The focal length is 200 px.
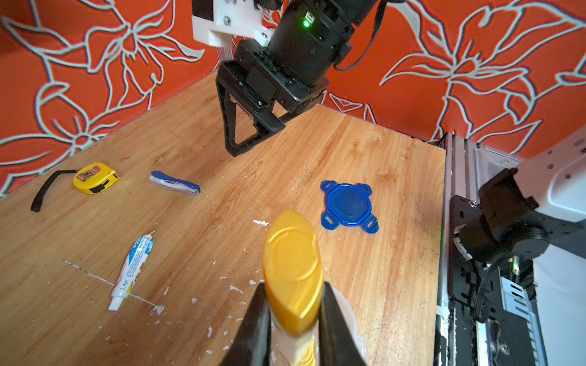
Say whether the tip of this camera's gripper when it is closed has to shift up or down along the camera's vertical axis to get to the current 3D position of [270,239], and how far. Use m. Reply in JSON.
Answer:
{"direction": "up", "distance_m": 0.024}

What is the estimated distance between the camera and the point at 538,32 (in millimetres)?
380

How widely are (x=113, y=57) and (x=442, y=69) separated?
0.748 m

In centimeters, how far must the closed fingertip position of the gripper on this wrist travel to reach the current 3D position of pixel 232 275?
24.8

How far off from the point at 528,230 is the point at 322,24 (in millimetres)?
328

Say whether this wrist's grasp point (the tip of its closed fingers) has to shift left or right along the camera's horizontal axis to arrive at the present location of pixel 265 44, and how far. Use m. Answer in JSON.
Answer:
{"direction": "left", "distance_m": 0.029}

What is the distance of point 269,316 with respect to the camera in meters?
0.082

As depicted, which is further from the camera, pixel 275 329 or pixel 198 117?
pixel 198 117

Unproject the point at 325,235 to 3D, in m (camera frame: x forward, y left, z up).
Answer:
(0.354, -0.050, -0.095)

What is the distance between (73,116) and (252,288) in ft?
1.645

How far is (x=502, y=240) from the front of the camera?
0.277 metres

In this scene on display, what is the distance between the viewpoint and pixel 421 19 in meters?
0.442

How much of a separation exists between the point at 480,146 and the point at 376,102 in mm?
284

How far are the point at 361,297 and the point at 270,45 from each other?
322 mm

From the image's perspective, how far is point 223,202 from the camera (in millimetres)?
381

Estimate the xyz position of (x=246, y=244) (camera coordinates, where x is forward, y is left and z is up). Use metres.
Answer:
(0.336, 0.081, -0.103)

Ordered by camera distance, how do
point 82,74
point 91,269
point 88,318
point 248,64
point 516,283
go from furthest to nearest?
point 82,74 → point 516,283 → point 91,269 → point 88,318 → point 248,64

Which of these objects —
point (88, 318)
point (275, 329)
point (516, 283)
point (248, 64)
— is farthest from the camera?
point (516, 283)

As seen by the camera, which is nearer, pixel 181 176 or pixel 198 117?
pixel 181 176

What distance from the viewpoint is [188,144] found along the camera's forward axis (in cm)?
46.7

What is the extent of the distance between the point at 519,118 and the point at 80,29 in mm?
944

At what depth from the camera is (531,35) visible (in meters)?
0.386

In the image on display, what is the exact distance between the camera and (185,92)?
23.24 inches

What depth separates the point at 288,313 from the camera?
7.3 cm

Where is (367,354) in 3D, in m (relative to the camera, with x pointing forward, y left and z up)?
(0.261, -0.089, -0.211)

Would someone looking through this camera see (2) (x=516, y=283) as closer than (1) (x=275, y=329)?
No

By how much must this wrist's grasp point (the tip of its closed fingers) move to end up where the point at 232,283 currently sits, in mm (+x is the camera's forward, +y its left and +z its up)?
(205, 94, -95)
